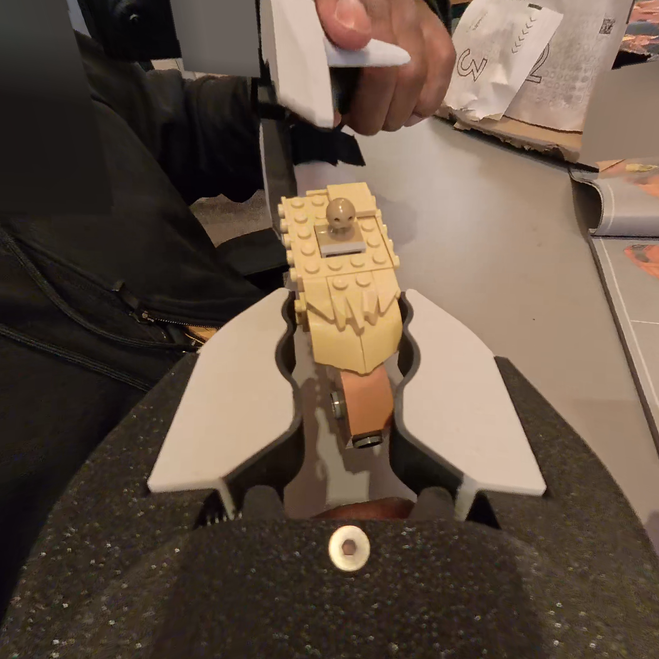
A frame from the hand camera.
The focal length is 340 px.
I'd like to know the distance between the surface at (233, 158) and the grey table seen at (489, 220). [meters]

about 0.270 meters

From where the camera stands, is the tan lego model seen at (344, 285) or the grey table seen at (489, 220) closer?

the tan lego model

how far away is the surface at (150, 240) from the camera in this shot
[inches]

about 9.9 inches

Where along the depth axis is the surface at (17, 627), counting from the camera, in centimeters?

about 4.9 centimeters

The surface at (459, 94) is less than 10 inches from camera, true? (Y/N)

N

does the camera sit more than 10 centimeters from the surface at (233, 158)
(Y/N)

Y

